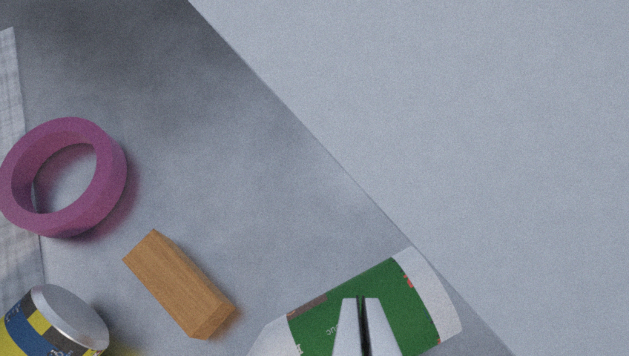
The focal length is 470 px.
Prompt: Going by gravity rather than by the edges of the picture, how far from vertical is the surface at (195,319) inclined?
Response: Approx. 90°

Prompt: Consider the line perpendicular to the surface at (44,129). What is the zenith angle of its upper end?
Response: Approx. 0°

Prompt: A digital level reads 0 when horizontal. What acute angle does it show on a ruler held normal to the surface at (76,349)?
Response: Approx. 28°

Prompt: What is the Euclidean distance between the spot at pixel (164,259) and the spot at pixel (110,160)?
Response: Approx. 106 mm

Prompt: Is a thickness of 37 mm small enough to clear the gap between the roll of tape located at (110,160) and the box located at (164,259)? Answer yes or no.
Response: Yes

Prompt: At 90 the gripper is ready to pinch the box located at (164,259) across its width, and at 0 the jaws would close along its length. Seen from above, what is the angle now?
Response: Approx. 44°

